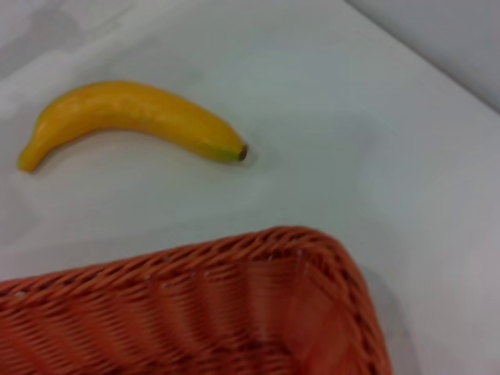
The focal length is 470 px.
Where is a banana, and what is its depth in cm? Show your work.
Position in the image: (133, 117)
Edges: (34, 128), (222, 118)
Size in the image = √((222 - 34)² + (128 - 118)²) = 188 px
True size ≈ 13.8 cm
Distance from the camera = focal length × true size / size in the image = 470 × 13.8 / 188 = 34.5 cm
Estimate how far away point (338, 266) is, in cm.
23.4
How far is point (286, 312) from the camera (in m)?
0.27
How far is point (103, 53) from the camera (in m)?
0.44
